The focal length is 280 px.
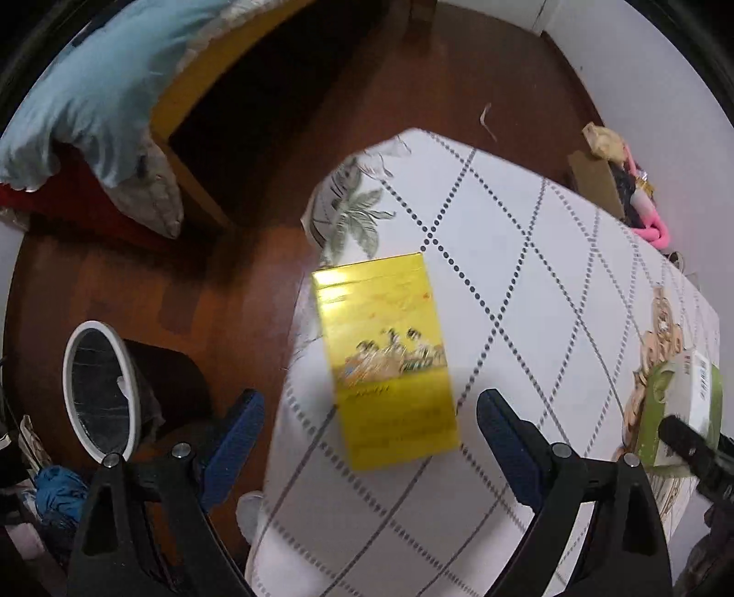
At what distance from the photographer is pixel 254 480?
20.07 inches

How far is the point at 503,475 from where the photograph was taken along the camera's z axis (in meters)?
0.133

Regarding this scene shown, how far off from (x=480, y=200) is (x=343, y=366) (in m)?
0.132

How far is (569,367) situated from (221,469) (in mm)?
191

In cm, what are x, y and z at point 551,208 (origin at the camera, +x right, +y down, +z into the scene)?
(13.2, -7.5, 16.3)

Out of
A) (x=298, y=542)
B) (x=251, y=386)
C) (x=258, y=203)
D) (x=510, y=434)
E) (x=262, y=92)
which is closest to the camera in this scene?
(x=510, y=434)

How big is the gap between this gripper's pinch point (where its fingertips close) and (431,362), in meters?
0.031

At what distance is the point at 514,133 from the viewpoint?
701mm

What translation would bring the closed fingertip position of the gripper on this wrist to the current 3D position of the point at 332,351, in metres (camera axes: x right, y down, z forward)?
(-0.017, -0.016, 0.000)

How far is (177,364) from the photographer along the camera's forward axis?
0.438 metres

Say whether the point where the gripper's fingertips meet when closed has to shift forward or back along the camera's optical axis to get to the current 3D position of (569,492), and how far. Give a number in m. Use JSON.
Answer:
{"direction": "back", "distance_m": 0.083}

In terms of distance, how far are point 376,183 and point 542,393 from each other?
163mm

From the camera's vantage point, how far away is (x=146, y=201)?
1.065 ft

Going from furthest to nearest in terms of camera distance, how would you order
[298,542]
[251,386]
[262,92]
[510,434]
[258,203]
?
1. [262,92]
2. [258,203]
3. [251,386]
4. [298,542]
5. [510,434]

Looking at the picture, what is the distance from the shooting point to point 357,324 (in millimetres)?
132

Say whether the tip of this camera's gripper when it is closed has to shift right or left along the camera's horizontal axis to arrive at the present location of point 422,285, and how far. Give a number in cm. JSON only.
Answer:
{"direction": "right", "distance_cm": 2.6}

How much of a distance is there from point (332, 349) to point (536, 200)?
17.1cm

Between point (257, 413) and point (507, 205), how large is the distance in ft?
0.613

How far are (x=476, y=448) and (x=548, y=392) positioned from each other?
5.7 cm

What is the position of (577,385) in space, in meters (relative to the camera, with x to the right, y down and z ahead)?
(0.135, 0.048, 0.143)

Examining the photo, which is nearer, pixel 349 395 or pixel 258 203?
pixel 349 395

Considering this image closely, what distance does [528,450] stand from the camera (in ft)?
0.227

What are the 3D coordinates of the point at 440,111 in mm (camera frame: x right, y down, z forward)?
(220, -627, 698)

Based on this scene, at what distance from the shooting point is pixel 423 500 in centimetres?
12.9

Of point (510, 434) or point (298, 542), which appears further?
point (298, 542)

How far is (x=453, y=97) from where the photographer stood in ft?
2.354

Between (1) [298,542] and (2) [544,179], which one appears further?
(2) [544,179]
